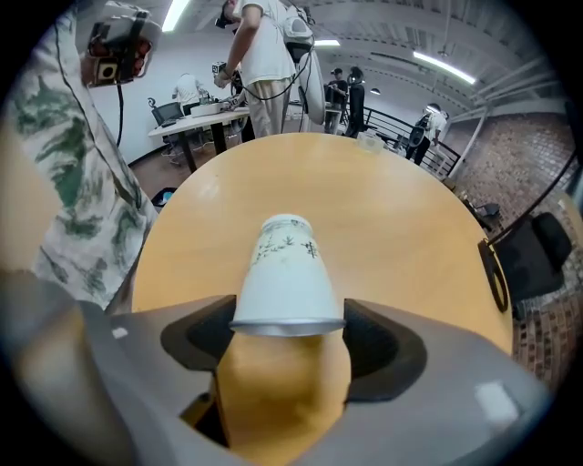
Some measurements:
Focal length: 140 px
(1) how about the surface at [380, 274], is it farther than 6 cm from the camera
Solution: yes
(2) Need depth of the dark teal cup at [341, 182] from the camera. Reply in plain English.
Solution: I can't find the dark teal cup in this picture.
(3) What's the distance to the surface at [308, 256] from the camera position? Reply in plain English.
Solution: Close to 8.8 cm.
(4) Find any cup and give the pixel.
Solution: [286, 272]
